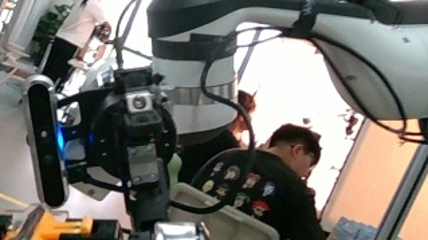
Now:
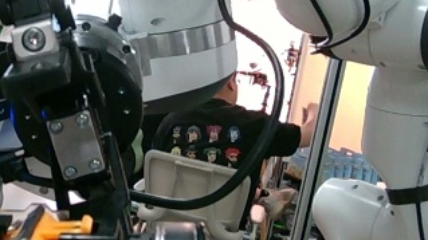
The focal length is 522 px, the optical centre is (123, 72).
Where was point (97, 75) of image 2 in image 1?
moved
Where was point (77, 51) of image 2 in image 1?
moved
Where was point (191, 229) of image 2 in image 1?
on the gripper
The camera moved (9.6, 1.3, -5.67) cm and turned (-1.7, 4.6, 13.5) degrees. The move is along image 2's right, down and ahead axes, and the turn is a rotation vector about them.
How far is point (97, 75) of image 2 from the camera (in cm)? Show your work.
In image 1: it moved, so can't triangulate
Estimated depth ~ 29.4 cm
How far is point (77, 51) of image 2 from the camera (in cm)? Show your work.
In image 1: it moved, so can't triangulate
Estimated depth ~ 27.7 cm
